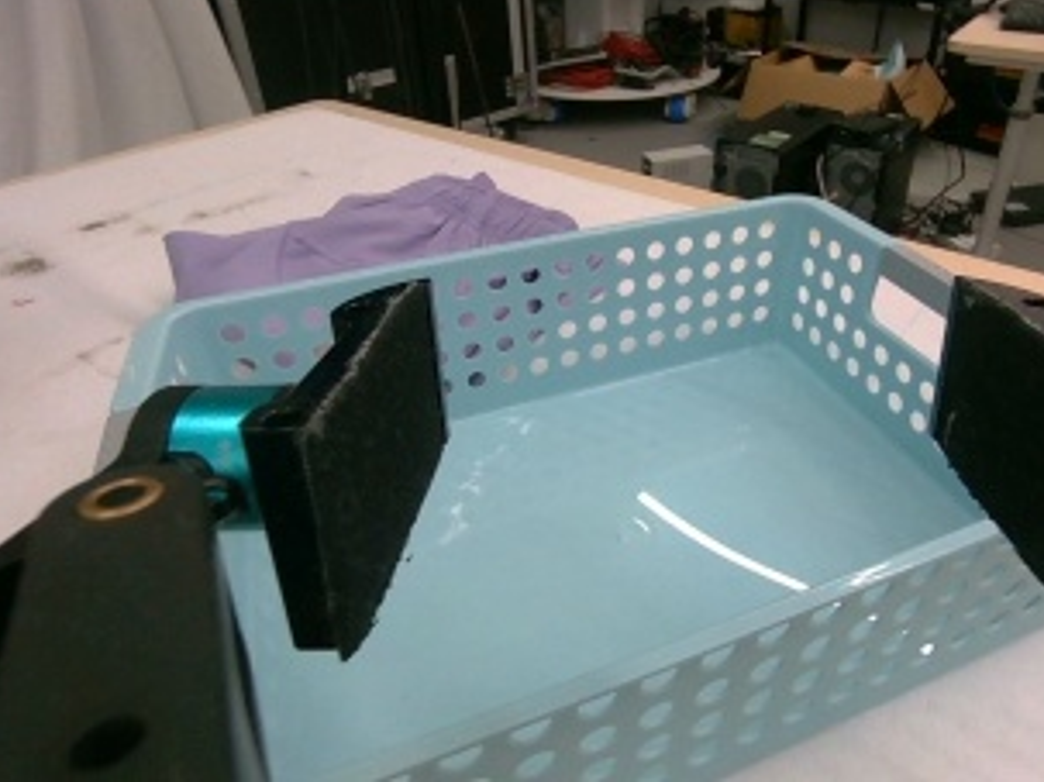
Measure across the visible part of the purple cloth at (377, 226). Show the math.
Actual span ≈ 20.4 cm
Edges: (169, 264), (521, 200)
Span in the image = √((521 - 169)² + (264 - 200)²) = 358 px
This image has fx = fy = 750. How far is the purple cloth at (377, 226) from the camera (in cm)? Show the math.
Distance = focal length × actual span / span in the image = 750 × 20.4 / 358 = 42.7 cm
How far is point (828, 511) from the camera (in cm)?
30.6
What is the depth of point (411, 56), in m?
2.015
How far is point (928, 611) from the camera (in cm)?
20.7
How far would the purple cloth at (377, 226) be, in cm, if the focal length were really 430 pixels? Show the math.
Distance = focal length × actual span / span in the image = 430 × 20.4 / 358 = 24.5 cm
